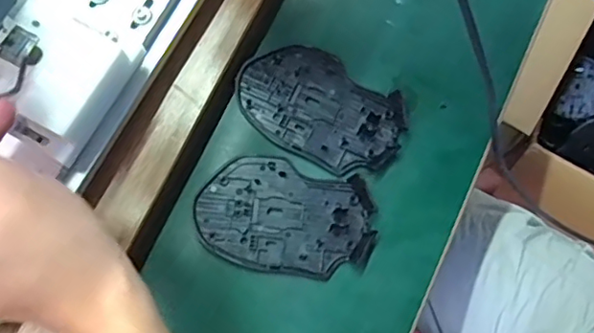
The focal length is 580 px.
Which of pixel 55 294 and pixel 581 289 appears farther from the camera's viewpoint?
pixel 581 289

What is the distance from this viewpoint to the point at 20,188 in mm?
245

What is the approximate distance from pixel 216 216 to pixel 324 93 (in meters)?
0.115

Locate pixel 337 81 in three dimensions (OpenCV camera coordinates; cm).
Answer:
(2.9, -6.0, 40.9)

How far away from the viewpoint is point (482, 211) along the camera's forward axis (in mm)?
565

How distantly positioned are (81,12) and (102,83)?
0.196 feet

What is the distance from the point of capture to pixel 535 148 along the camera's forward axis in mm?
784

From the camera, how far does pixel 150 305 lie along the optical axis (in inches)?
10.59

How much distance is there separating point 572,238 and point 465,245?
15.2 cm

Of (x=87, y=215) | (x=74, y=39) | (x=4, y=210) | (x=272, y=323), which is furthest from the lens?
(x=272, y=323)

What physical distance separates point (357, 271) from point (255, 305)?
0.071 m

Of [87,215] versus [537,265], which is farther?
[537,265]

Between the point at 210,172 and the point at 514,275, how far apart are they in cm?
30.7

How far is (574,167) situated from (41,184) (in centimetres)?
71.1

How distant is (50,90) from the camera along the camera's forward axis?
12.17 inches

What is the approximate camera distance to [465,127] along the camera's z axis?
1.352 feet

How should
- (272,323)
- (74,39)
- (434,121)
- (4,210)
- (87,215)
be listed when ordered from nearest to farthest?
(4,210)
(87,215)
(74,39)
(272,323)
(434,121)

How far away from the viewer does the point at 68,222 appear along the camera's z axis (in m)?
0.252

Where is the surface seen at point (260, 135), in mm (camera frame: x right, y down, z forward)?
(-25, -21, 394)

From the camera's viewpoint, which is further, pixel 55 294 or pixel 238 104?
pixel 238 104

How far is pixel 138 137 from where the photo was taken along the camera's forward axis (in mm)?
364

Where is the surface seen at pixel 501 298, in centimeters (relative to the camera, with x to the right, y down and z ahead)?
(18.9, 12.2, 53.2)

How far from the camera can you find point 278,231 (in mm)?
381
